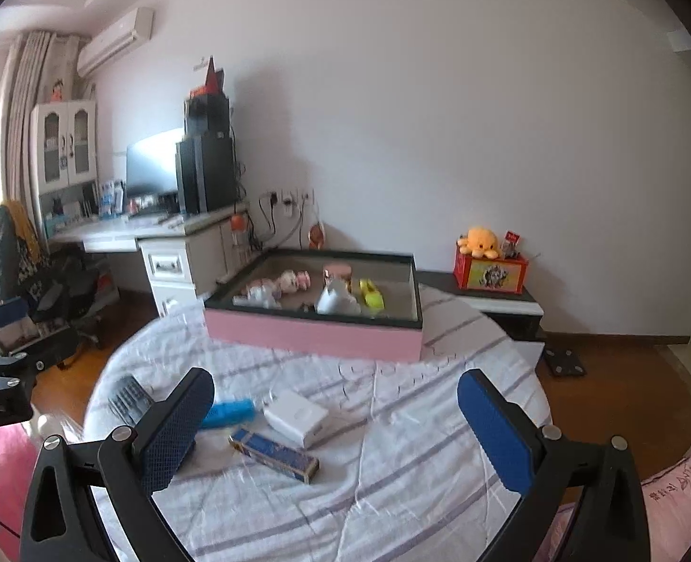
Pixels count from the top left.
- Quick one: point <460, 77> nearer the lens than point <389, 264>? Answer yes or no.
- No.
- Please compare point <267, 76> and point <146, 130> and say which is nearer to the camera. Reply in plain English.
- The closer one is point <267, 76>.
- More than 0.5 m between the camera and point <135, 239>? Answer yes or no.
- Yes.
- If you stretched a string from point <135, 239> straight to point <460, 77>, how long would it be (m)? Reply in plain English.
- 1.675 m
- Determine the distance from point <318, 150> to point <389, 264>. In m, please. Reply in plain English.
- About 1.010 m, straight-line.
